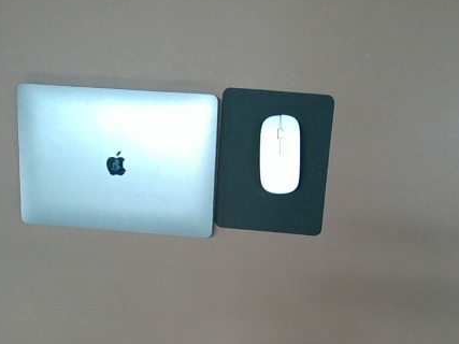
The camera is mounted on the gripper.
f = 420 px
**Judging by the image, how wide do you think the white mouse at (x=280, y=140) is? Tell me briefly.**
Looks like 5.8 centimeters.

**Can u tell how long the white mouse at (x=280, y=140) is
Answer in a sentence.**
My estimate is 11.4 centimeters.

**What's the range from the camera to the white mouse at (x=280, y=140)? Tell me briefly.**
About 60.4 centimeters from the camera.

